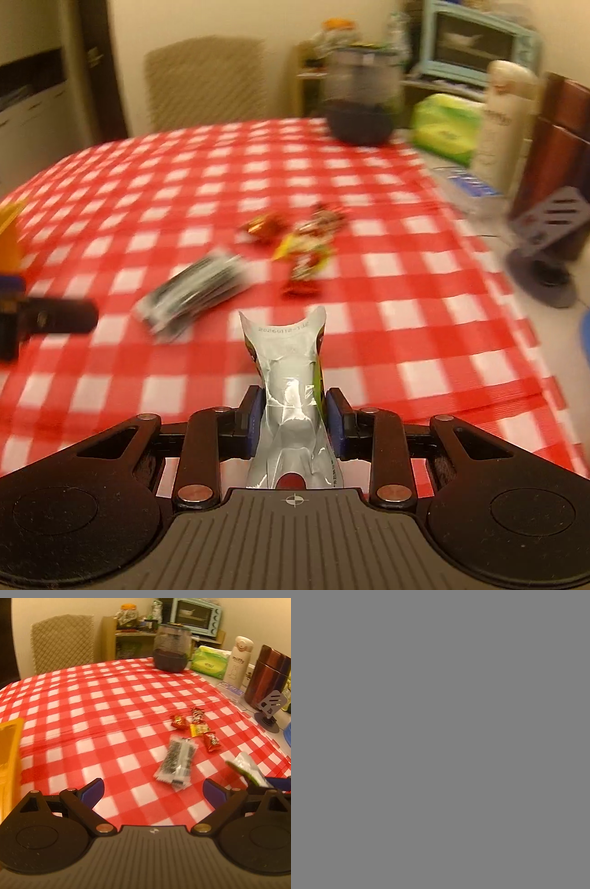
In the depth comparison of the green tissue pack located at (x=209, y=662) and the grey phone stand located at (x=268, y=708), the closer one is the grey phone stand.
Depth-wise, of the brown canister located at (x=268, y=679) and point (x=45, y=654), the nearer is the brown canister located at (x=268, y=679).
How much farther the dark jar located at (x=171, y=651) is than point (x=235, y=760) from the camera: 24.3 centimetres.
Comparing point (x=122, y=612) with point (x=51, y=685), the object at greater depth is point (x=122, y=612).
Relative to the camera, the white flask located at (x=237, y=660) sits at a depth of 41.5 centimetres.
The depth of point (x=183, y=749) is 24.7 centimetres.
